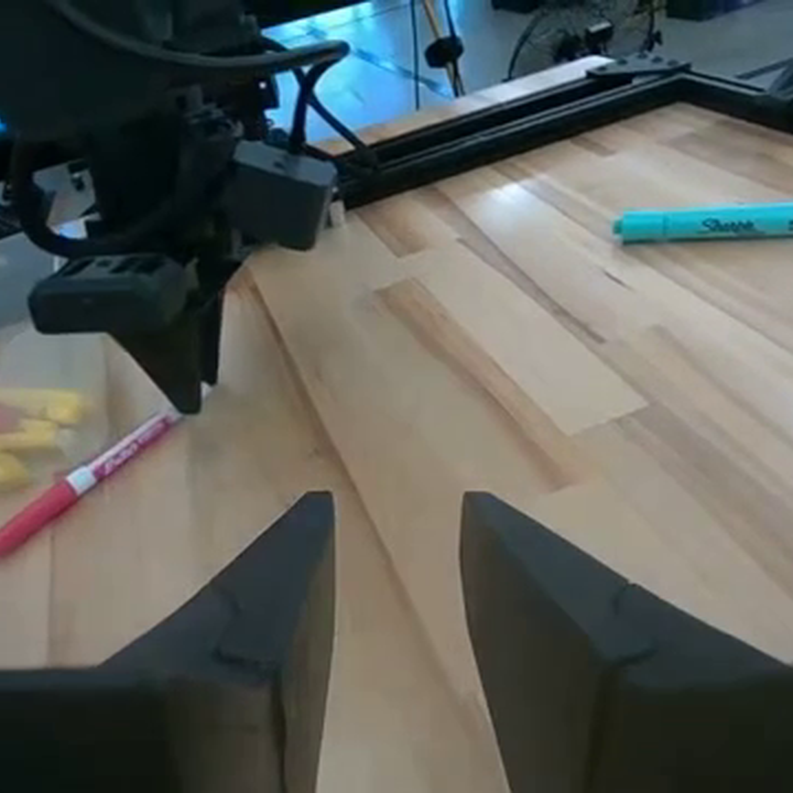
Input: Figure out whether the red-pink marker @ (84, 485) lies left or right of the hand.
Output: Left
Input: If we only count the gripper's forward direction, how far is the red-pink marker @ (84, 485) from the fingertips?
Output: 216 mm
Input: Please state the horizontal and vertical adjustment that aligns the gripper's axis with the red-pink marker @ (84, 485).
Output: 134 mm left, 106 mm down
